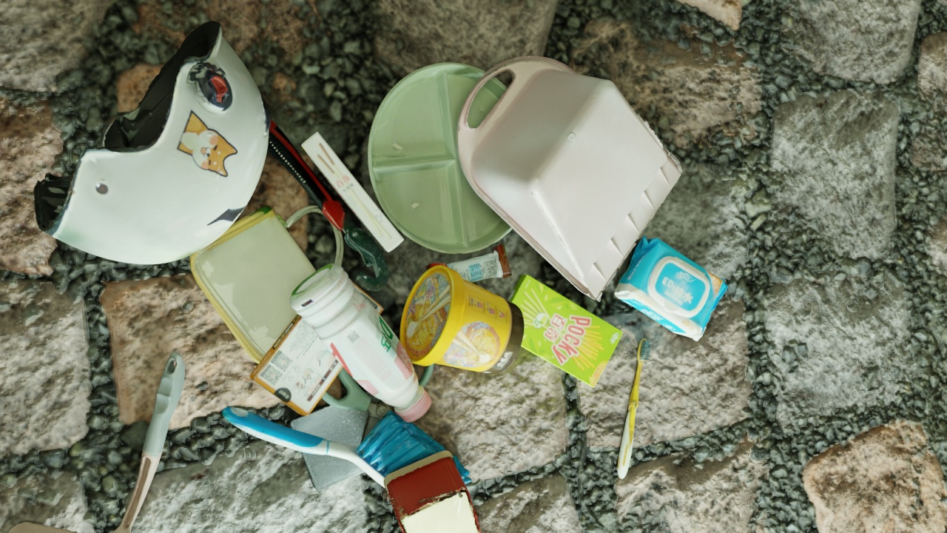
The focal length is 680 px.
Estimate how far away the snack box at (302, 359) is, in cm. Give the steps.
Endpoints: (314, 329), (267, 390)
Physical size: about 8.7 cm
Size in pixels = sqrt((314 - 267)^2 + (390 - 329)^2) = 77 px
Depth = focal length * physical size / size in pixels = 680 * 8.7 / 77 = 76.8 cm
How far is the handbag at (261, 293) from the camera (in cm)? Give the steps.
Endpoints: (206, 296), (320, 210)
Physical size: about 17.1 cm
Size in pixels = sqrt((320 - 206)^2 + (296 - 210)^2) = 143 px
Depth = focal length * physical size / size in pixels = 680 * 17.1 / 143 = 81.3 cm
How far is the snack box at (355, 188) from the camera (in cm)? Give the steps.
Endpoints: (308, 138), (396, 247)
Physical size: about 16.7 cm
Size in pixels = sqrt((396 - 308)^2 + (247 - 138)^2) = 140 px
Depth = focal length * physical size / size in pixels = 680 * 16.7 / 140 = 81.1 cm
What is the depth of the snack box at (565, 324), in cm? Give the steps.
Endpoints: (510, 299), (611, 356)
Physical size: about 15.2 cm
Size in pixels = sqrt((611 - 510)^2 + (356 - 299)^2) = 116 px
Depth = focal length * physical size / size in pixels = 680 * 15.2 / 116 = 89.1 cm
